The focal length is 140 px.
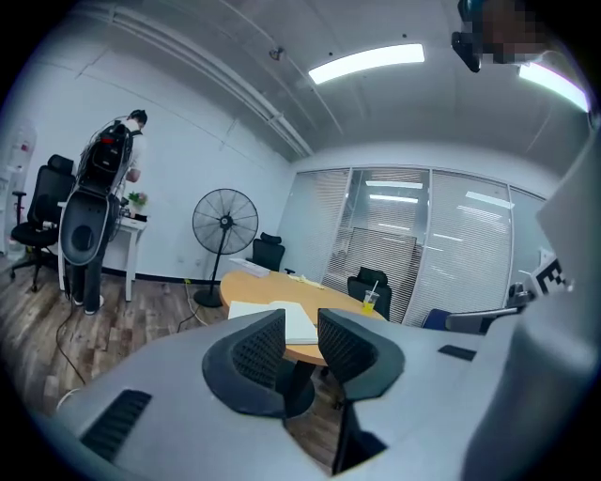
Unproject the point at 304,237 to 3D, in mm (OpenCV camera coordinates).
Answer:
(56, -26, 2125)

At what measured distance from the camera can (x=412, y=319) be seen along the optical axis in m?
1.120

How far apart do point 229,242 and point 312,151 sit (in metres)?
2.126

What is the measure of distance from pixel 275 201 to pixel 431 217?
2.306 metres

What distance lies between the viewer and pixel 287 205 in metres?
2.505

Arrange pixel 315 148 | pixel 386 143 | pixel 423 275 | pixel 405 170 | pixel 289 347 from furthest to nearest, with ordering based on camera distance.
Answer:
1. pixel 315 148
2. pixel 386 143
3. pixel 405 170
4. pixel 423 275
5. pixel 289 347

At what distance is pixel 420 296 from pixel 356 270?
2.522 feet

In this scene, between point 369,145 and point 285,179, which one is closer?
point 369,145

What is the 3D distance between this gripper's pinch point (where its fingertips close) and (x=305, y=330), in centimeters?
38.5

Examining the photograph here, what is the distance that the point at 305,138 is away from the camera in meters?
2.594

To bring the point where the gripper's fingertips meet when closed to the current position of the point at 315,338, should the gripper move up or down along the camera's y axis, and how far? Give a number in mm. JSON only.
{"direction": "down", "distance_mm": 250}

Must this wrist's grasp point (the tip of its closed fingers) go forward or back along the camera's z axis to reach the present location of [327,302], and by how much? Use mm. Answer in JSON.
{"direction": "forward", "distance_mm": 692}

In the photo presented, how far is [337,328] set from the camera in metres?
0.080

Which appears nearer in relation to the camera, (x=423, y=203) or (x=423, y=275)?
(x=423, y=275)

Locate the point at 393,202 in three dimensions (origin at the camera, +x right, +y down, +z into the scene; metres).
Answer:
(1.137, -0.447, 1.523)

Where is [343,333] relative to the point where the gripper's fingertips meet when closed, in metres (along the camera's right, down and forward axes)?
(0.017, 0.004, -0.036)

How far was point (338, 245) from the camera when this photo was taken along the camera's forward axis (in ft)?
5.995

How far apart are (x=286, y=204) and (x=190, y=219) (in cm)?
157.1

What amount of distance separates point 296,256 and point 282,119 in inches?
82.02

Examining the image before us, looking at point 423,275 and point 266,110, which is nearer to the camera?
point 423,275

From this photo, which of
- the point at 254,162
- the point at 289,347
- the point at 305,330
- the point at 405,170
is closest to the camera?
the point at 289,347

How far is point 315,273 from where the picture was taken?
188.1cm

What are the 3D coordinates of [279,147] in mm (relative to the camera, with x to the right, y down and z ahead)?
(-420, -1787, 2448)

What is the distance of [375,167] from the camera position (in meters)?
1.714

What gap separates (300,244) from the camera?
7.010 ft

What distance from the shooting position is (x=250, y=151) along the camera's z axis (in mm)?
2027

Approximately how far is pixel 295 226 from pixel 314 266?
73.1cm
